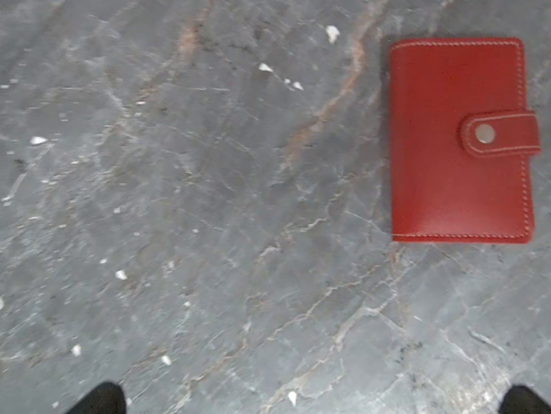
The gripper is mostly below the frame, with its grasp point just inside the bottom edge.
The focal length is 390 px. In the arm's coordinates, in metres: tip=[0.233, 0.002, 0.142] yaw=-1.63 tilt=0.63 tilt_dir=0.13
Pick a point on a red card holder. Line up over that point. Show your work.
Red card holder: pixel (462, 127)
Going straight down, the gripper lands at: (343, 309)
Gap right in the image ≈ 0.067 m
Gap up in the image ≈ 0.093 m
Image right, in the arm's axes = (cos(yaw), sin(yaw)) = (cos(-1.63), sin(-1.63)) = (-0.059, -0.998)
Image up, in the arm's axes = (-sin(yaw), cos(yaw)) = (0.998, -0.059)
Move = gap right × image right + gap up × image up = 0.067 × (-0.059, -0.998) + 0.093 × (0.998, -0.059) = (0.089, -0.072) m
New position = tip + move = (0.233, 0.002) + (0.089, -0.072) = (0.322, -0.070) m
Distance to move = √(0.089² + (-0.072)²) = 0.114 m
Already lined up (within 0.02 m)? 0.114 ≥ 0.02, so no
